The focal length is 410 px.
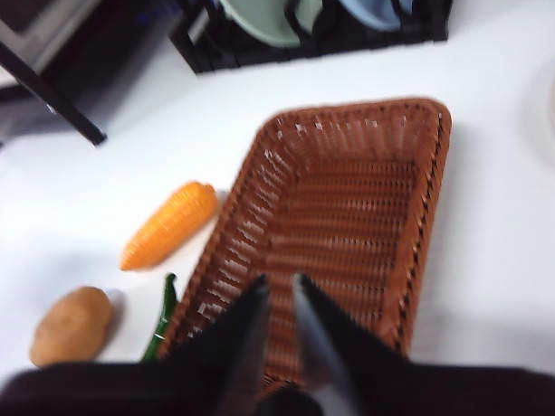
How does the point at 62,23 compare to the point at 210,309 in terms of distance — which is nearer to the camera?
the point at 210,309

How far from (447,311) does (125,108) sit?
64.8 cm

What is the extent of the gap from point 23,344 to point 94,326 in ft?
0.51

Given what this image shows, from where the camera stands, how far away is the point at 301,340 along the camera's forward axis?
4.62 inches

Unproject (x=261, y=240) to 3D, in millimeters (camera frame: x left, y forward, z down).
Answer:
(16, 405, 32)

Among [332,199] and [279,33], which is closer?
[332,199]

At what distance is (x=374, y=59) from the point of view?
528 millimetres

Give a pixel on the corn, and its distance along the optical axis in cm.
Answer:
[171, 223], 44.6 cm

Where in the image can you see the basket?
(348, 225)

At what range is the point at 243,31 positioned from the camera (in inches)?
26.33

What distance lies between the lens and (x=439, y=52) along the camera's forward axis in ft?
1.59

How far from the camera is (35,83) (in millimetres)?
576

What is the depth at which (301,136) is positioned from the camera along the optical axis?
0.43 metres

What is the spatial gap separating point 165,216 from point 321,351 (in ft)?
1.24

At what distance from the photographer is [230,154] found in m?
0.54

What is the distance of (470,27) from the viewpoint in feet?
1.59

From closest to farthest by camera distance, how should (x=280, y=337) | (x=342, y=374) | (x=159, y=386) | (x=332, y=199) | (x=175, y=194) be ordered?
(x=159, y=386)
(x=342, y=374)
(x=280, y=337)
(x=332, y=199)
(x=175, y=194)

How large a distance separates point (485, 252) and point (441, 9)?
11.61 inches

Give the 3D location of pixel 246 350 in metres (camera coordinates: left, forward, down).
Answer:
(0.007, 0.091, 0.032)
